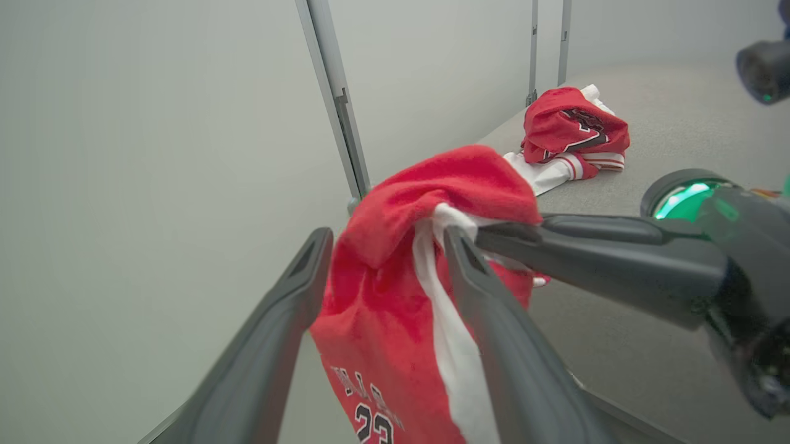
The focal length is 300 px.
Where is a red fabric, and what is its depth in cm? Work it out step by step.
Location: (569, 127)
Opposite edges: (525, 116), (624, 150)
Apparent span = √((624 − 525)² + (150 − 116)²) = 105 px
Real span ≈ 13.8 cm
Depth = focal length × real span / apparent span = 300 × 13.8 / 105 = 39.4 cm
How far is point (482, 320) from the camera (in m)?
0.070
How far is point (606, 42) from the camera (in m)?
1.164
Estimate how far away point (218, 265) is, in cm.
56.6
